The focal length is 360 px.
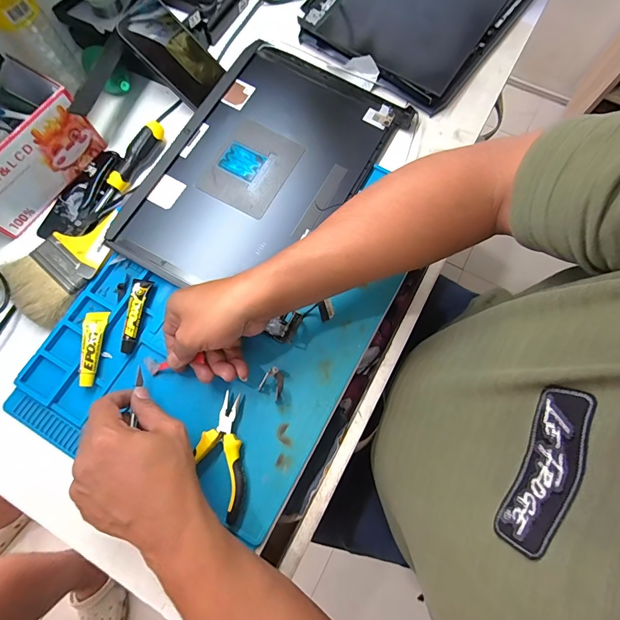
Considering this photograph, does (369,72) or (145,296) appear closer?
(145,296)

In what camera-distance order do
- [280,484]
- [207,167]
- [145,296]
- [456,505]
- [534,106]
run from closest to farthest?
[456,505], [280,484], [145,296], [207,167], [534,106]

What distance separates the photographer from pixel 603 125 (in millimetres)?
247

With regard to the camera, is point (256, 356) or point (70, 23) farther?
point (70, 23)

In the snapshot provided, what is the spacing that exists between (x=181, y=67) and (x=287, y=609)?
879mm

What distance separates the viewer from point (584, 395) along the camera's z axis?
20.6 cm

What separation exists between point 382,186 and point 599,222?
157 millimetres

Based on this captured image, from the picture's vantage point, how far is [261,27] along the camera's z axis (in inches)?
23.14

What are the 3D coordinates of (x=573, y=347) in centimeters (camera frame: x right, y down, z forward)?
(16.4, 2.3, 22.4)

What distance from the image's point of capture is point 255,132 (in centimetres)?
48.3

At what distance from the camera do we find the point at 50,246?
1.407 ft

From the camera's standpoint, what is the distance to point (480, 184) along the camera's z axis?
289mm

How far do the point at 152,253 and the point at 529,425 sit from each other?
41.0cm

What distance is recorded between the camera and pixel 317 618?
1.054 ft

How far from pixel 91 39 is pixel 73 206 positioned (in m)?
0.24

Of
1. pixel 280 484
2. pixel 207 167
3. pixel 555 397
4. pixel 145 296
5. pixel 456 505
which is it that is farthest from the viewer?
pixel 207 167

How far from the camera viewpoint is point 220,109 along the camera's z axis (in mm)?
490

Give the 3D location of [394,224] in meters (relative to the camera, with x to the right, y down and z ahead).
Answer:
(0.071, -0.072, 0.304)

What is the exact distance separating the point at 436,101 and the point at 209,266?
376 mm

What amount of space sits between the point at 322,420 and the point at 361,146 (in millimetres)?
356

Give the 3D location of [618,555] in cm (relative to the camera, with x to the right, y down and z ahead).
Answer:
(13.9, 11.0, 16.2)

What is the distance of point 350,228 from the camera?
12.28 inches
